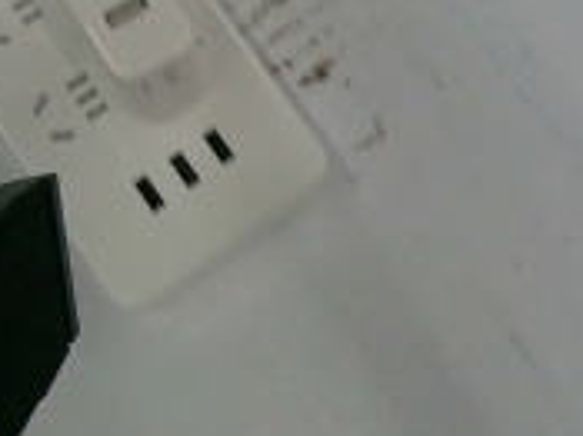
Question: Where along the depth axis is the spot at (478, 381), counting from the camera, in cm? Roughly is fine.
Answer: About 27 cm.

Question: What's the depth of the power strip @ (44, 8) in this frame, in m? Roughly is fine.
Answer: About 0.25 m.

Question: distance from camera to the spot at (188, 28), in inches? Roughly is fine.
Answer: About 10 in.

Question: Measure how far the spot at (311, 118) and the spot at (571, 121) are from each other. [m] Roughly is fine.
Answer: About 0.10 m.

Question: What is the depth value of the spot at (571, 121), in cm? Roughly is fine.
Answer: About 28 cm.

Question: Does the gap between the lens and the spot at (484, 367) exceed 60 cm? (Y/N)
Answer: N.

